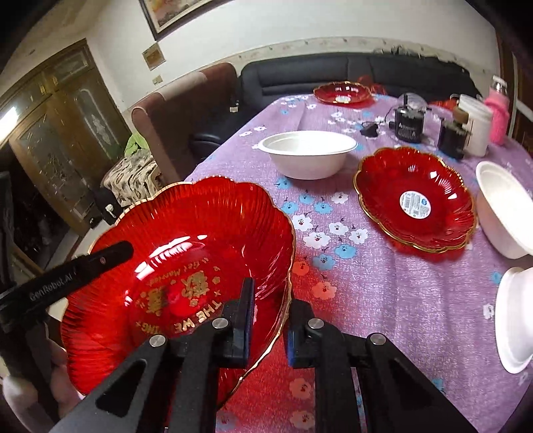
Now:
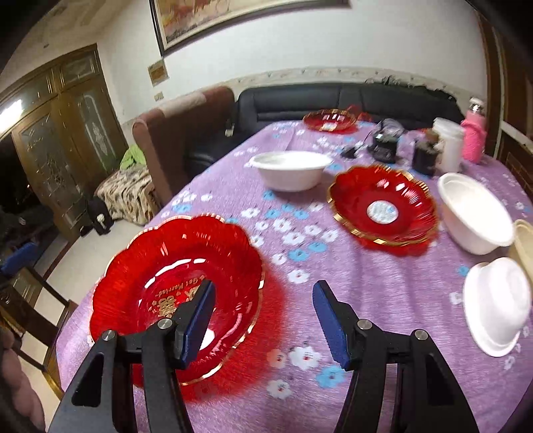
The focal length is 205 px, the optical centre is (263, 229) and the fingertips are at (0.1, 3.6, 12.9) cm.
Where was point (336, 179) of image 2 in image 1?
[362, 164]
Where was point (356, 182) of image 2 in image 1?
[385, 167]
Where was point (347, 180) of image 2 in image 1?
[374, 166]
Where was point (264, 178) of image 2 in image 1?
[277, 165]
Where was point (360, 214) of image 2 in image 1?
[391, 208]
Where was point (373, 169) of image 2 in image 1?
[402, 152]
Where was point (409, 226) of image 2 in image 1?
[445, 224]
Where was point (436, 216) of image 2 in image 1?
[473, 213]
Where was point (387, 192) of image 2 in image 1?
[419, 180]
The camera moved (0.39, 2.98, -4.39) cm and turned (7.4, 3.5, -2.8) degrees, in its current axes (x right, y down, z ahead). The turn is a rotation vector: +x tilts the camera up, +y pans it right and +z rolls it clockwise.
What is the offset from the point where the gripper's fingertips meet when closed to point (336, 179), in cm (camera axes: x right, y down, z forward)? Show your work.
Match in image 1: (362, 164)
Lens distortion: too large to triangulate
Depth ~ 28.3 cm
Right of the camera ~ 10.8 cm
Down from the camera ~ -7.5 cm
Offset = (right, down, depth) - fingertips = (10.8, -7.5, 28.3) - (0.1, 3.6, 12.9) = (10.7, -11.1, 15.4) cm
Would closing now pinch that exact spot? no
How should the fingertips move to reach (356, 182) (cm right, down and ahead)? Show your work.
Match in image 1: (385, 167)
Lens distortion: too large to triangulate
Depth ~ 28.8 cm
Right of the camera ~ 14.5 cm
Down from the camera ~ -7.4 cm
Offset = (right, down, depth) - fingertips = (14.5, -7.4, 28.8) - (0.1, 3.6, 12.9) = (14.4, -11.0, 15.9) cm
Would closing now pinch that exact spot? no
